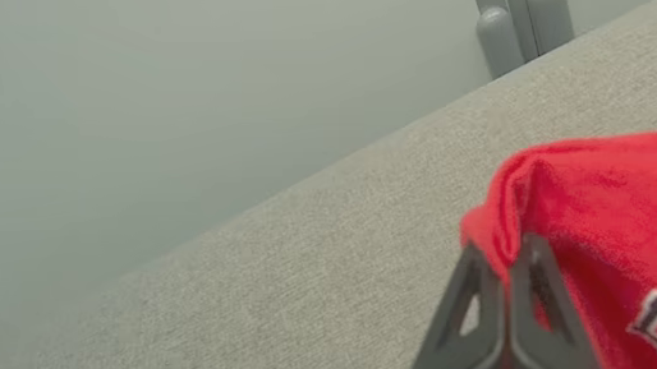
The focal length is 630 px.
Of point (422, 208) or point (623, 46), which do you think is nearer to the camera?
point (422, 208)

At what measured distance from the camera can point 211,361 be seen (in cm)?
31.5

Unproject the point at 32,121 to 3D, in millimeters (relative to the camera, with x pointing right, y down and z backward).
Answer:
(-249, -53, -614)

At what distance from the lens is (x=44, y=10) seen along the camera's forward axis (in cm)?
55.9

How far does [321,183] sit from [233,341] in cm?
11.4

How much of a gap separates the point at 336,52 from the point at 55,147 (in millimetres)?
267

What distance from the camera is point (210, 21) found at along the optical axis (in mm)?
588

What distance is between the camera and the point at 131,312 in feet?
1.238

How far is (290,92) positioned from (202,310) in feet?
1.121

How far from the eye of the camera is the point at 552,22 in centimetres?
65.4

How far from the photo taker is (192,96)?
0.629 m

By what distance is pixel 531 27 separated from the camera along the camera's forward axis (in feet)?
2.179

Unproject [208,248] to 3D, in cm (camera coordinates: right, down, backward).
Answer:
(-6.7, 3.7, -38.8)

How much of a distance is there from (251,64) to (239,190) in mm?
148

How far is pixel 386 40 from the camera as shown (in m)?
0.634

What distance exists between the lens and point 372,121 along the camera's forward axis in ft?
2.261

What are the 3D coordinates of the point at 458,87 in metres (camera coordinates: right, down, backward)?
(0.142, -0.109, -0.682)

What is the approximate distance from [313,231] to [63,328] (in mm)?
161

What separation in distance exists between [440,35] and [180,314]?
41.2 centimetres
